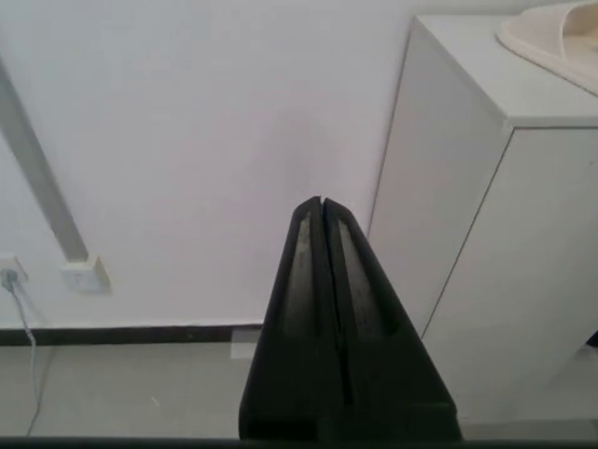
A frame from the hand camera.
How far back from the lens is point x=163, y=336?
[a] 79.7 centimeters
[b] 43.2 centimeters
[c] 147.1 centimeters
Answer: [a] 79.7 centimeters
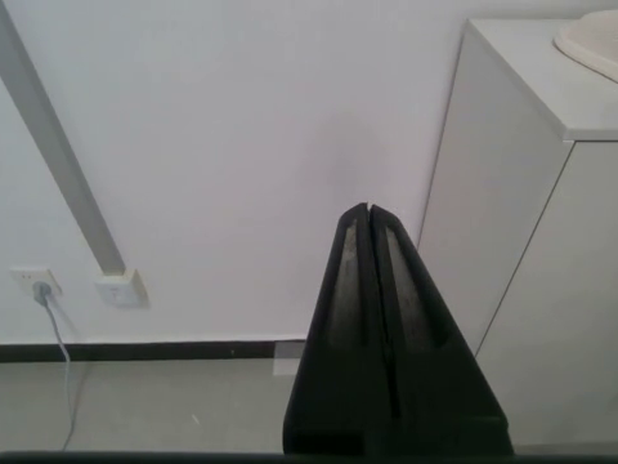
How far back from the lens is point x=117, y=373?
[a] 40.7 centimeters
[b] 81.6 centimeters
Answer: [b] 81.6 centimeters
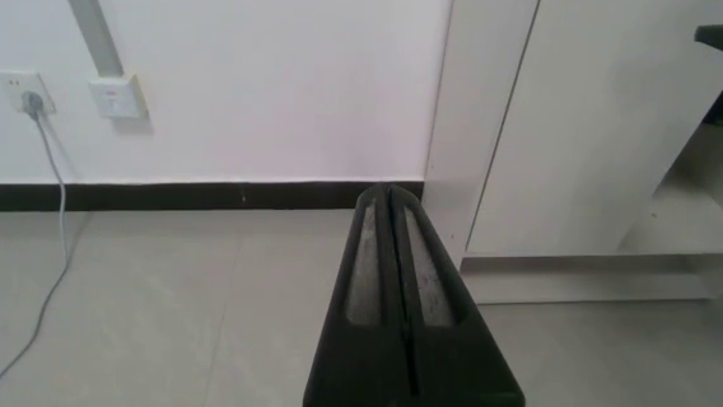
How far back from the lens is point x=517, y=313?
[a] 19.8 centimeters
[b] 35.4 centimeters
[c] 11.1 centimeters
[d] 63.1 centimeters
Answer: [d] 63.1 centimeters
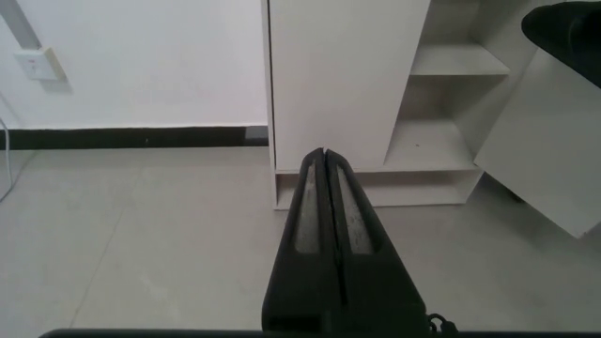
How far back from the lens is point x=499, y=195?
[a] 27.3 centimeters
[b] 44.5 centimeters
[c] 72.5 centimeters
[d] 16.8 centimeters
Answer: [c] 72.5 centimeters
